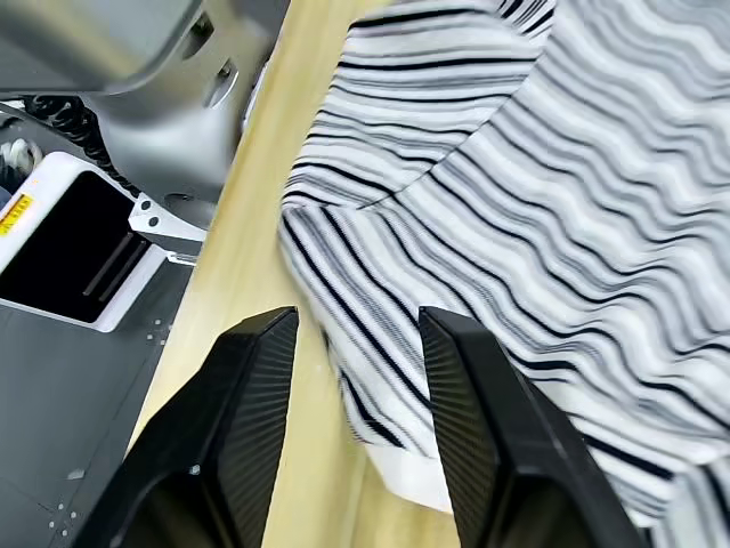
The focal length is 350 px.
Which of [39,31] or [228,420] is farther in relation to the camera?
[39,31]

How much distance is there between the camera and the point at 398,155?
0.560 feet

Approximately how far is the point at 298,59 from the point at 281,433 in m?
0.202

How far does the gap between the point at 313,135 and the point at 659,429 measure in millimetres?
192

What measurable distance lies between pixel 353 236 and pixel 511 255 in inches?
2.76

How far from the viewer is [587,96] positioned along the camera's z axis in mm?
163

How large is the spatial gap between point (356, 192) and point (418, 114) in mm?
53

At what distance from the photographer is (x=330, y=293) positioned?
15.2cm

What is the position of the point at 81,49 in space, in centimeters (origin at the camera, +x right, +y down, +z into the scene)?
(-8.7, -7.5, 10.4)

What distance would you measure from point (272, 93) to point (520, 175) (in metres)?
0.140

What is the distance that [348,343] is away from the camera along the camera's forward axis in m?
0.144

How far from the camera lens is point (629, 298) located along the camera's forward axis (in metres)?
0.135

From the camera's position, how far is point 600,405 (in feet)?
0.407

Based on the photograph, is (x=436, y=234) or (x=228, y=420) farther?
(x=436, y=234)

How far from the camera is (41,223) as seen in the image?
2.496 feet

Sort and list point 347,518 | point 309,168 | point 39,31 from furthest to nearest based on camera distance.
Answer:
point 309,168, point 347,518, point 39,31

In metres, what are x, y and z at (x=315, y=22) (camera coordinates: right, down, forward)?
(-0.029, -0.160, 0.205)

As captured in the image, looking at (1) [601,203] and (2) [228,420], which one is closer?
(2) [228,420]

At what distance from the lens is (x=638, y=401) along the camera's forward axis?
12.2 cm

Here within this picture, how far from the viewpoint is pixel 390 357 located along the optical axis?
0.140m

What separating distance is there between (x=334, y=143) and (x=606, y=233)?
0.130 m

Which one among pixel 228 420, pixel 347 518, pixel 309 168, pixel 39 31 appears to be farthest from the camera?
pixel 309 168

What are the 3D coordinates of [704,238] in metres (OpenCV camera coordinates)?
(0.130, -0.021, 0.131)
